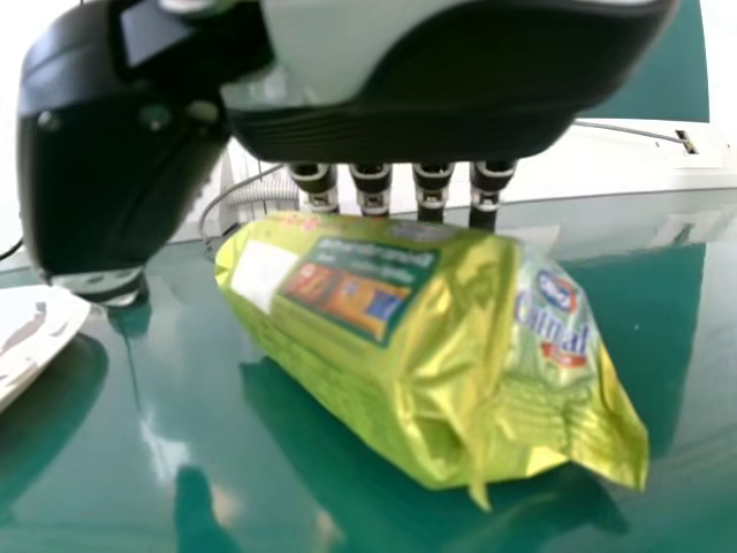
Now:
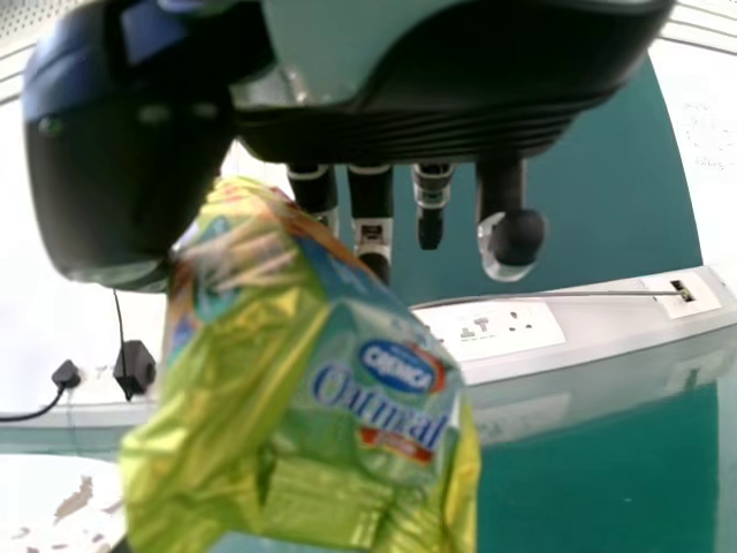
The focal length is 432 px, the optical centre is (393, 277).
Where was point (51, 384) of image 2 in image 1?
[17, 220]
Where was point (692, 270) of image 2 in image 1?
[699, 124]
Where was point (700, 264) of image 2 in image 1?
[707, 120]
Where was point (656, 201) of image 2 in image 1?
[670, 45]
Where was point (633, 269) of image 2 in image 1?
[638, 109]
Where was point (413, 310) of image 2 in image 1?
hidden
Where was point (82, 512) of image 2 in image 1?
[28, 343]
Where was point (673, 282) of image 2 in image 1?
[677, 131]
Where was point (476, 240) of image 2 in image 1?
hidden
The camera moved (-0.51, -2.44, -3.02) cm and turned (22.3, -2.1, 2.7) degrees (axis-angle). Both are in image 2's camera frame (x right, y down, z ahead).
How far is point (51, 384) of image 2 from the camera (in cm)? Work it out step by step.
Match in image 1: (17, 220)
Lens distortion: too large to triangulate
Estimated depth: about 46.5 cm
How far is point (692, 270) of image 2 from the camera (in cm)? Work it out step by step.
Match in image 1: (699, 124)
Lens distortion: too large to triangulate
Estimated depth: about 63.2 cm
